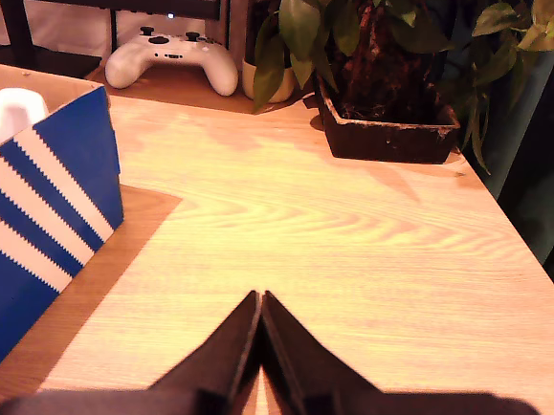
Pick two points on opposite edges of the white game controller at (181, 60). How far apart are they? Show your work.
Actual span ~ 14.9 cm
Opposite edges: (111, 56), (235, 64)
Apparent span = sqrt((235 - 111)**2 + (64 - 56)**2) = 124 px
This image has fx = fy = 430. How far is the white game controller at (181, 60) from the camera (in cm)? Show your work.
Depth = focal length * actual span / apparent span = 430 * 14.9 / 124 = 51.7 cm
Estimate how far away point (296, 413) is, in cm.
7.7
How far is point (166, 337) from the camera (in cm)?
25.8
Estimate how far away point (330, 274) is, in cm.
31.0
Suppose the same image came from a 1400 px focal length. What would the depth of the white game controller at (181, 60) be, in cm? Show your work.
Depth = focal length * actual span / apparent span = 1400 * 14.9 / 124 = 168.2 cm
